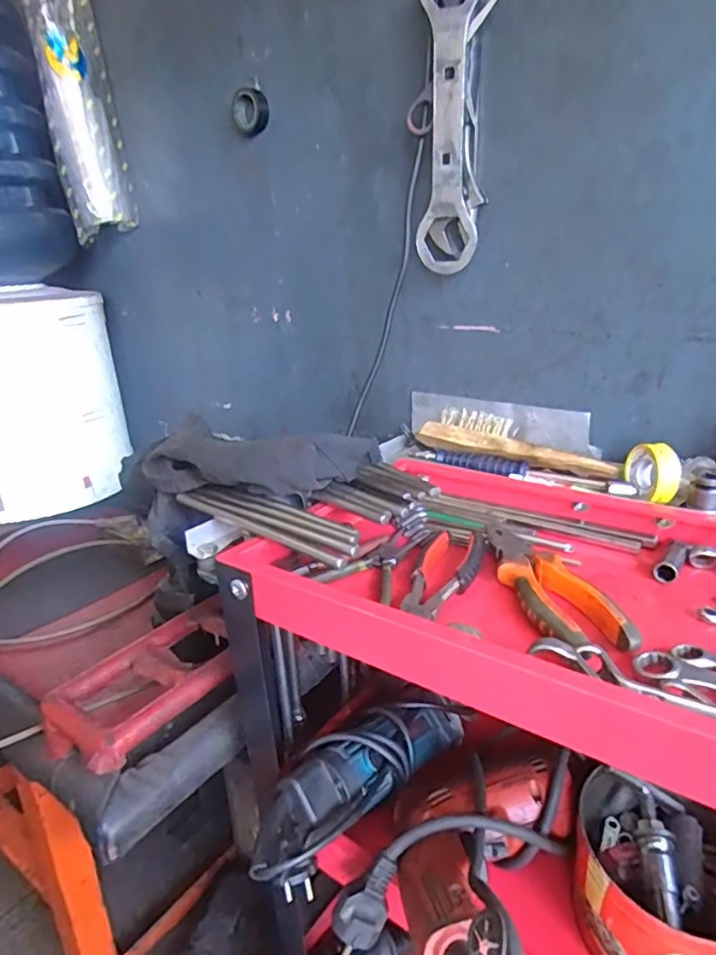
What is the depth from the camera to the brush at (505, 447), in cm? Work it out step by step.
Opposite edges: (417, 430), (618, 471)
True span across the view ≈ 21.5 cm
Apparent span = √((618 − 417)² + (471 − 430)²) = 205 px
Focal length ≈ 580 px
Distance from the camera = focal length × true span ÷ apparent span = 580 × 21.5 ÷ 205 = 60.8 cm
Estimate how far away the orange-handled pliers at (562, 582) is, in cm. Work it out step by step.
Opposite edges: (486, 529), (635, 651)
True span across the view ≈ 14.6 cm
Apparent span = √((635 − 486)² + (651 − 529)²) = 193 px
Distance from the camera = focal length × true span ÷ apparent span = 580 × 14.6 ÷ 193 = 43.9 cm
